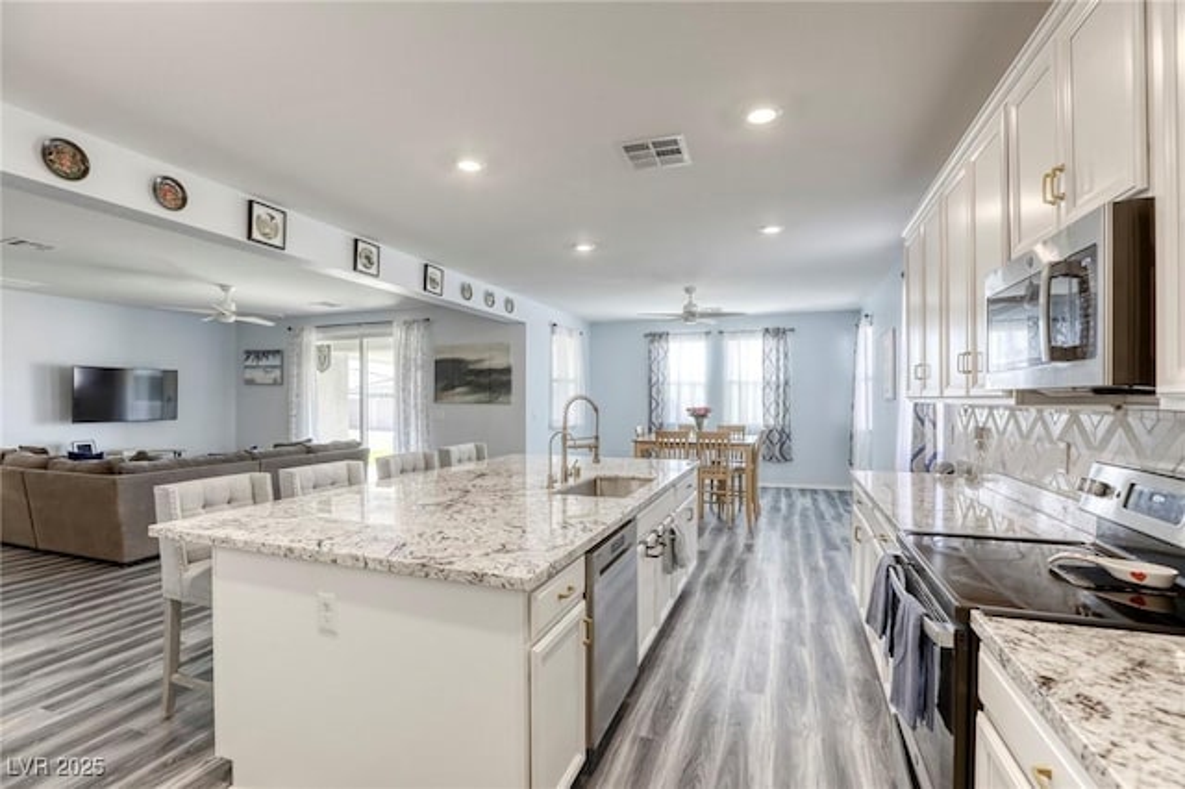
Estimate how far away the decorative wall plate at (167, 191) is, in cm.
283.4
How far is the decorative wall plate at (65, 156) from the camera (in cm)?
243.0
